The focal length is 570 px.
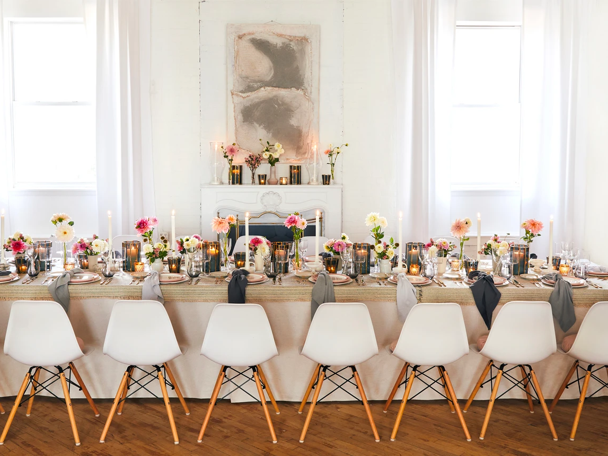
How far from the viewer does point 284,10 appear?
20.7 ft

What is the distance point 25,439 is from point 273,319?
1557 mm

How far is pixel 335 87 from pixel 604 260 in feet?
10.5

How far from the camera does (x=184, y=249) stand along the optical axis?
12.5ft

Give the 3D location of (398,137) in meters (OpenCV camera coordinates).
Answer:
(1.04, -1.00, 6.37)

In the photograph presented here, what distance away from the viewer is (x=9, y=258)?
4495 millimetres

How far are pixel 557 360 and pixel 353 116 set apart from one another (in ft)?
11.8

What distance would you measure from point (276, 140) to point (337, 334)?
12.2ft

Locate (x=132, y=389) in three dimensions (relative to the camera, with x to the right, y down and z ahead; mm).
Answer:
(-1110, 1047, 3621)

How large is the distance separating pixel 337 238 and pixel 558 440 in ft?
11.0

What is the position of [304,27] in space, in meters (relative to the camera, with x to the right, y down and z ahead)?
(0.00, -2.22, 6.30)

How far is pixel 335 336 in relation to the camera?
3043 mm

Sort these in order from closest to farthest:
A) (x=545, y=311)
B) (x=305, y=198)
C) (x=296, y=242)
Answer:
(x=545, y=311), (x=296, y=242), (x=305, y=198)

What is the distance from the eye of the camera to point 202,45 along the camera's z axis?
6.24 metres

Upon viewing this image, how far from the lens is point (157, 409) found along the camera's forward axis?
353 centimetres

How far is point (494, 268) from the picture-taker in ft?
12.9

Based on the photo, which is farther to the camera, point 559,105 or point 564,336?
point 559,105

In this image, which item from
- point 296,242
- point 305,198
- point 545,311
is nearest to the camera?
point 545,311

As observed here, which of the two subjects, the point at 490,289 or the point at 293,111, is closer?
the point at 490,289

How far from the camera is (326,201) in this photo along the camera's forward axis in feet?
20.6

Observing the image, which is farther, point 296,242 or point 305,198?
point 305,198

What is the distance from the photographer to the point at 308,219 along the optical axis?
6.28 m

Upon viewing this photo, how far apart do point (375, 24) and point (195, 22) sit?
6.51 ft
